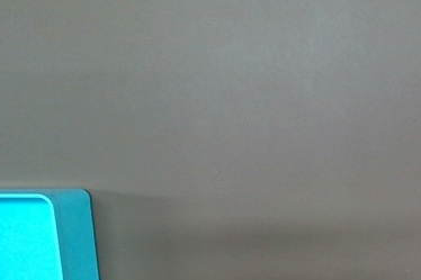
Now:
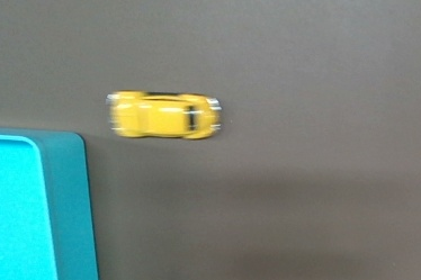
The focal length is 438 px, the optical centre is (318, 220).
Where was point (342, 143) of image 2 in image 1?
[315, 184]
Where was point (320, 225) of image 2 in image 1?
[300, 257]
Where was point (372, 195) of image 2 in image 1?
[344, 228]
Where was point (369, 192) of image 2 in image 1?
[342, 226]
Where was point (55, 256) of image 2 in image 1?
out of view
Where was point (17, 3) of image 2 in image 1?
[34, 85]
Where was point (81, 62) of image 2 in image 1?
[87, 129]
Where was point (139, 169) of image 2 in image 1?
[138, 217]
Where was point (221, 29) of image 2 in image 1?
[205, 95]
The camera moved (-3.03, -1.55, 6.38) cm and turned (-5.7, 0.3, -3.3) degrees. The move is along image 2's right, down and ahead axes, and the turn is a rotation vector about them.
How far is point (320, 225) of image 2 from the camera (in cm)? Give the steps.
In image 1: (300, 257)
Lens distortion: small
Corrected for the turn = (300, 257) rotated by (5.7, -0.3, 3.3) degrees = (297, 212)
Shift in x = 297 - 320 = -23 px
Pixels from centre = 297 - 318 = -21 px
Depth = (focal length * move right - pixels from centre * move ahead) / shift = (438 * (-3.03) - (-21) * 6.38) / (-23) = (-1327.14 - (-133.98)) / (-23) = -1193.16 / (-23) = 51.9 cm
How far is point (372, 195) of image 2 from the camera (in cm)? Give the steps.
In image 1: (344, 228)
Lens distortion: small
Corrected for the turn = (344, 228) rotated by (5.7, -0.3, 3.3) degrees = (343, 186)
Shift in x = 343 - 372 = -29 px
Pixels from centre = 343 - 318 = 25 px
Depth = (focal length * move right - pixels from centre * move ahead) / shift = (438 * (-3.03) - 25 * 6.38) / (-29) = (-1327.14 - 159.5) / (-29) = -1486.64 / (-29) = 51.3 cm
